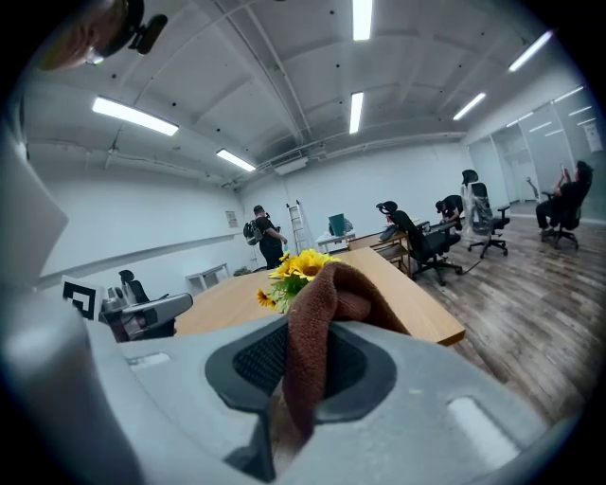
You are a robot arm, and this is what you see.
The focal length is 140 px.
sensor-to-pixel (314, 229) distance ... 4.40 m
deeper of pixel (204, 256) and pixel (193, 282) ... Pixel (204, 256)
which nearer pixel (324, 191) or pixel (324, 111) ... Pixel (324, 111)
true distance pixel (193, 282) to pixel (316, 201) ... 3.91 m
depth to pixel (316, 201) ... 4.28 m
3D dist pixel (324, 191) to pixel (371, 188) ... 1.41 m
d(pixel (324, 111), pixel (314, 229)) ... 3.24 m
